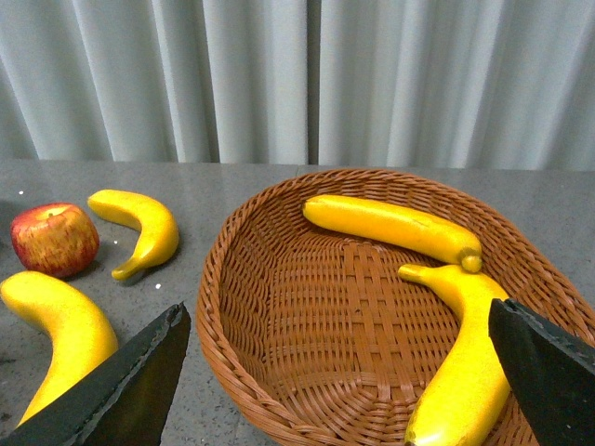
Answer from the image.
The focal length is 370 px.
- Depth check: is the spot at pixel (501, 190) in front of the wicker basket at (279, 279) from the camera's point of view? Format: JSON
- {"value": false}
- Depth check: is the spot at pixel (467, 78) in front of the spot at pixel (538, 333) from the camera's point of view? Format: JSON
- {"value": false}
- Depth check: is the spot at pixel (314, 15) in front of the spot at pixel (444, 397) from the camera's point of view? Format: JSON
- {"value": false}
